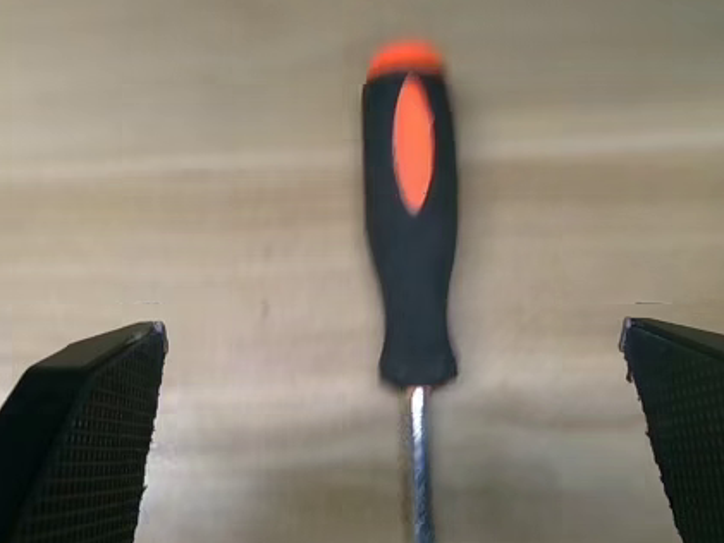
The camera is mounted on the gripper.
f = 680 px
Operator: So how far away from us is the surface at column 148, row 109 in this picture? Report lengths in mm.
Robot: The depth is 196 millimetres.
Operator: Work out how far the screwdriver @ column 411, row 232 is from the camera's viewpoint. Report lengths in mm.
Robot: Looks like 165 millimetres.
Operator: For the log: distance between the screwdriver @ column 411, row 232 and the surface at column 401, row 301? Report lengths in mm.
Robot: Close to 17 millimetres.
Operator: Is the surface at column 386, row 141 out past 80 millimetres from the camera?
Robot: Yes
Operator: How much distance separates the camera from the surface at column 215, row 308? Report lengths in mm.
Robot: 180 millimetres.
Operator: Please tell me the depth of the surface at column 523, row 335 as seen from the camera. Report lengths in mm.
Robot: 174 millimetres.
